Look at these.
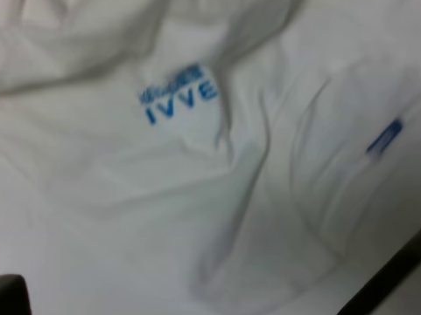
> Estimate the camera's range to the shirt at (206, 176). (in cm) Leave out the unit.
34.4
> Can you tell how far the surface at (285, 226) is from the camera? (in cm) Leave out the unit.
35.1
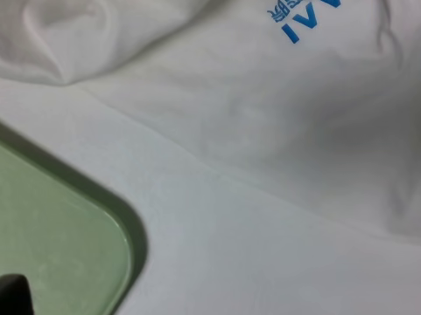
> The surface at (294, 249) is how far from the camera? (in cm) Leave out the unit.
29.8
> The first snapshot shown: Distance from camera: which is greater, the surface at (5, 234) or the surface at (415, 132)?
surface at (415, 132)
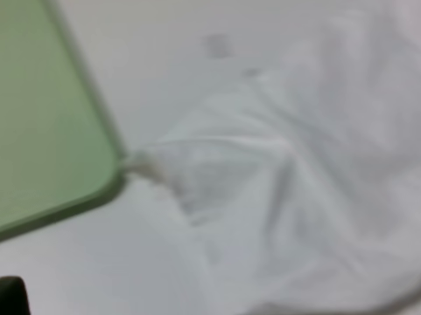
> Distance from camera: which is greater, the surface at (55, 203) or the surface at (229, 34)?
surface at (229, 34)
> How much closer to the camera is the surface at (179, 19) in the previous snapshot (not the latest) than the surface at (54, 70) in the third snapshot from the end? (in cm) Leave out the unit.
6.3
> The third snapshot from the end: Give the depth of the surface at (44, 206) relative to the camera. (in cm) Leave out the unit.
32.7
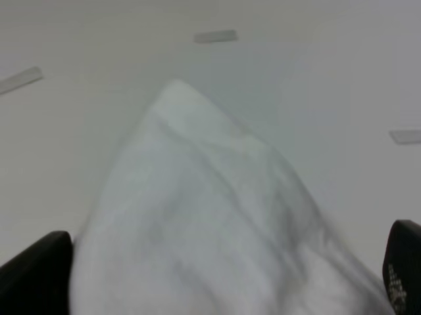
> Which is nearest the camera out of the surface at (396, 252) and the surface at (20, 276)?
surface at (20, 276)
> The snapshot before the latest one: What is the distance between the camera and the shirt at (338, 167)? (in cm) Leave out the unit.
41.2
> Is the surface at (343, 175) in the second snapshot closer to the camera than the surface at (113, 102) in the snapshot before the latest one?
Yep.
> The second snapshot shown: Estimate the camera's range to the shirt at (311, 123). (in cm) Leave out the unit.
28.9
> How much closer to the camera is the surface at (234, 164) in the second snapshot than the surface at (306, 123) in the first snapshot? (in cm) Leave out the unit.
6.7
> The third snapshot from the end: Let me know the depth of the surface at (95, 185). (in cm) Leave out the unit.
30.3
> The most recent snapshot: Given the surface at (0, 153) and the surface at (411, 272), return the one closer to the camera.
surface at (411, 272)
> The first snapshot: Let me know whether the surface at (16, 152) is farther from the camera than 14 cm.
Yep.
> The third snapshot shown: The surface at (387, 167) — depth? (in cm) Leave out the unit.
41.4
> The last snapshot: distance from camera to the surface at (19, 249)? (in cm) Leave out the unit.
15.4
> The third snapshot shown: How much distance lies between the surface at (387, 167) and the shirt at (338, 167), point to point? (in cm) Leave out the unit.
4.0
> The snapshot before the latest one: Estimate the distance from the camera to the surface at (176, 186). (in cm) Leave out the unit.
41.0
